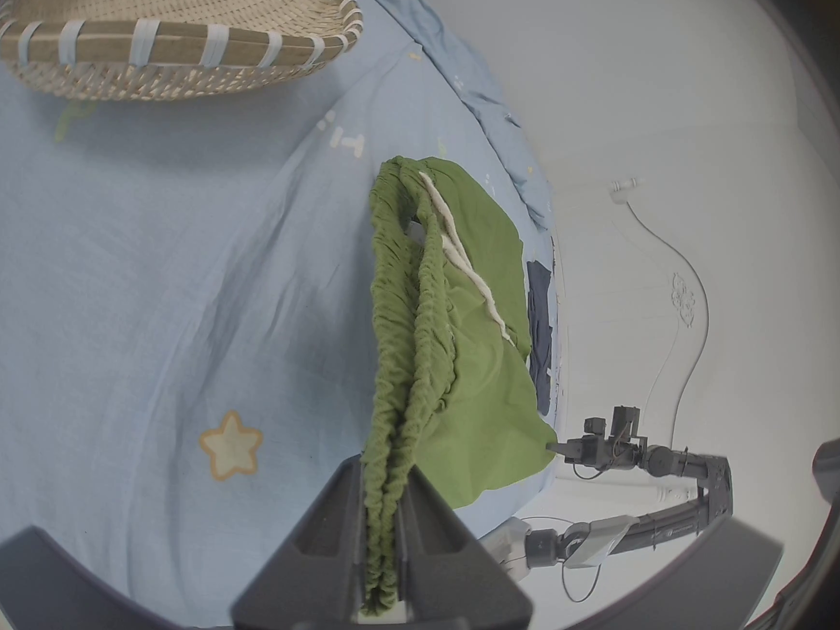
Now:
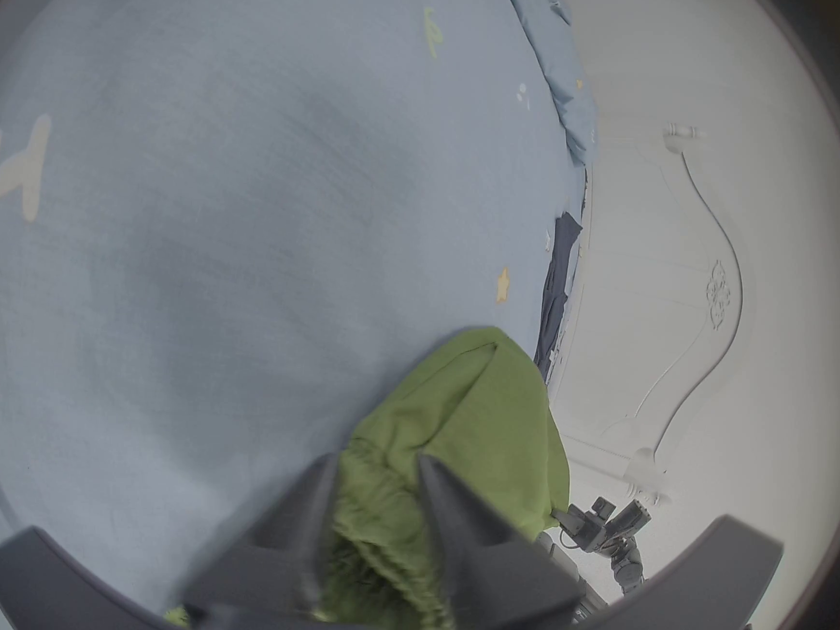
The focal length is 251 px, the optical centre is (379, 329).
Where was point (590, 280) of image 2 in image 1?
[571, 322]
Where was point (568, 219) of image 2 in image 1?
[538, 265]
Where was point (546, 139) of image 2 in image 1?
[509, 208]
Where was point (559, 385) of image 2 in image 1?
[565, 416]
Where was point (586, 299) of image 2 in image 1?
[572, 337]
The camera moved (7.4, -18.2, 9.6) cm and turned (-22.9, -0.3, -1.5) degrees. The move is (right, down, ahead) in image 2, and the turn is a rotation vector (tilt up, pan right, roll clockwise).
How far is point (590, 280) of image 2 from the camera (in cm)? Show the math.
Same point in image 1: (571, 322)
Lens distortion: too large to triangulate
Estimated depth ≈ 71.7 cm
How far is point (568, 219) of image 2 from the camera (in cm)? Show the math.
Same point in image 1: (538, 265)
Lens distortion: too large to triangulate
Estimated depth ≈ 44.6 cm
